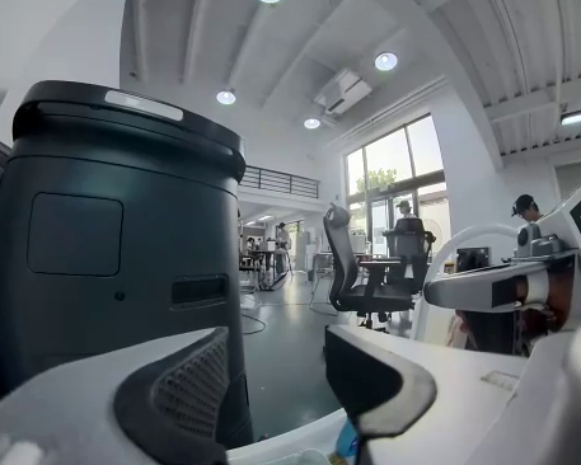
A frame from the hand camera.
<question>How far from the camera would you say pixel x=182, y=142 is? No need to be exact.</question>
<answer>That's 30 cm.</answer>
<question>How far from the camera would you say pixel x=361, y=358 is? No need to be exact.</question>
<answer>That's 6 cm.</answer>
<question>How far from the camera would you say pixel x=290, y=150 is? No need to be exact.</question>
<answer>That's 617 cm.</answer>
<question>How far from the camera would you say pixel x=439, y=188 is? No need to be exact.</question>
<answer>That's 374 cm.</answer>
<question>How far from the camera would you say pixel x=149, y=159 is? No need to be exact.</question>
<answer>That's 27 cm.</answer>
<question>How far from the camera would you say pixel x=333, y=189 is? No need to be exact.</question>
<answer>That's 651 cm.</answer>
